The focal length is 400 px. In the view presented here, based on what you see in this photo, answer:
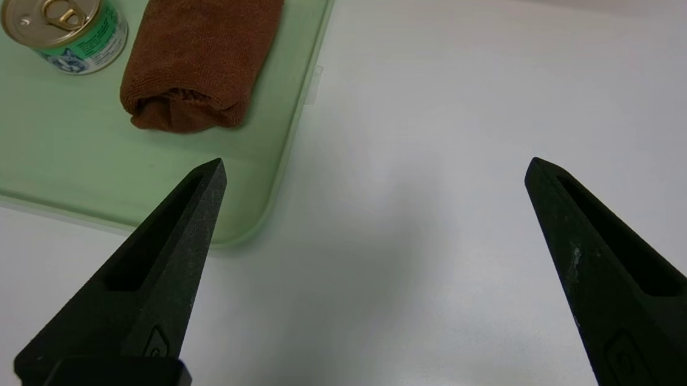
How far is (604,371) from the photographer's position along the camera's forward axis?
0.078 metres

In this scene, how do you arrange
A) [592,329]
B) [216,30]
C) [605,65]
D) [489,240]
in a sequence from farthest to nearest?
[605,65]
[489,240]
[216,30]
[592,329]

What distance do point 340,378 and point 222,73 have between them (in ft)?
0.567

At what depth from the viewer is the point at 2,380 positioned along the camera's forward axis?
0.219 m

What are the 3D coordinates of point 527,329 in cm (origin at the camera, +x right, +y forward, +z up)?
(10.1, 21.7, -7.5)

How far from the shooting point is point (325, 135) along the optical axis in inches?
10.13

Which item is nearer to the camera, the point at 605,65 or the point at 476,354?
the point at 476,354

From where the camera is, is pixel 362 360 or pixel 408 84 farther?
pixel 408 84

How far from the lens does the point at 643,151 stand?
9.72 inches

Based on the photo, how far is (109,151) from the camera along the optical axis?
0.843ft

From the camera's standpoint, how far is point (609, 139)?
0.250 meters

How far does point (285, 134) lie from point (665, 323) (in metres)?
0.221

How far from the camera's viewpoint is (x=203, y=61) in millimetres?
198

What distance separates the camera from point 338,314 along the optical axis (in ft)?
0.733

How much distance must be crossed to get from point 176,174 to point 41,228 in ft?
0.297

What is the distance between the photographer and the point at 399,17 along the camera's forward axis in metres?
0.284

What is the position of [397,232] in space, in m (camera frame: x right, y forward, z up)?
(0.032, 0.236, -0.023)

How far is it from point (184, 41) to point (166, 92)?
0.101ft

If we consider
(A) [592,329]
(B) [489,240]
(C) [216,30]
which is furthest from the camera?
(B) [489,240]

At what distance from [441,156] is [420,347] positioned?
0.376ft

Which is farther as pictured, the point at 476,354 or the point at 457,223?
the point at 457,223

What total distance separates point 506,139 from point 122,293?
23.8 centimetres

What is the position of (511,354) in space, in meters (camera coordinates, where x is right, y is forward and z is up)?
(0.091, 0.214, -0.087)
